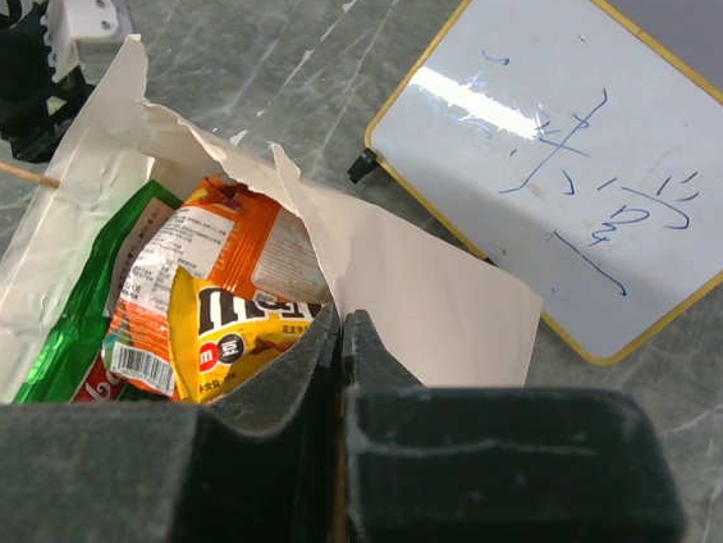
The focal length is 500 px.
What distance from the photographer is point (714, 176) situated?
36.4 centimetres

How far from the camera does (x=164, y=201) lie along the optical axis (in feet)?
0.965

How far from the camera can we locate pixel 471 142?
0.430 meters

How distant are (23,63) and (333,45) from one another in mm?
291

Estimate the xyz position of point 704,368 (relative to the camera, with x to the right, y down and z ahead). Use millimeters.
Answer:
(304, 86, 442)

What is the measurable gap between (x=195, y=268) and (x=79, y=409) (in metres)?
0.228

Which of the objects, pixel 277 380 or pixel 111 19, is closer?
pixel 277 380

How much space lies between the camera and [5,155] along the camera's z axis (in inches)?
20.75

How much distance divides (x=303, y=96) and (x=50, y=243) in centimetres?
32.4

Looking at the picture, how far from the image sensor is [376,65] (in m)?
0.527

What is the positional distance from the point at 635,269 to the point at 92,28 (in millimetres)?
448

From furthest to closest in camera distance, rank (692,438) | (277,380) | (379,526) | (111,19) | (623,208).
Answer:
(692,438), (623,208), (111,19), (277,380), (379,526)

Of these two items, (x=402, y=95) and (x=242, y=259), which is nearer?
(x=242, y=259)

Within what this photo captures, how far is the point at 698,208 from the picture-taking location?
1.222 ft

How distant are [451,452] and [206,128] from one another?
541 millimetres

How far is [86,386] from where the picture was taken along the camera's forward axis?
0.876ft

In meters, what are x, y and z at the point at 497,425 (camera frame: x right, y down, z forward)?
(0.009, 0.010, 0.034)

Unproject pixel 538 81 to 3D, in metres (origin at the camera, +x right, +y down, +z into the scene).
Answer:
(0.143, -0.154, 0.399)

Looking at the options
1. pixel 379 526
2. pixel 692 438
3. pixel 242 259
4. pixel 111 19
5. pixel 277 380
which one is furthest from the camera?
pixel 692 438

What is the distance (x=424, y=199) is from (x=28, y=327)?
0.318 metres

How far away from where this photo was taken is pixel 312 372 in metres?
0.094

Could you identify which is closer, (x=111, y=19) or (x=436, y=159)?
(x=111, y=19)

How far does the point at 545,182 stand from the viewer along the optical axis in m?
0.413
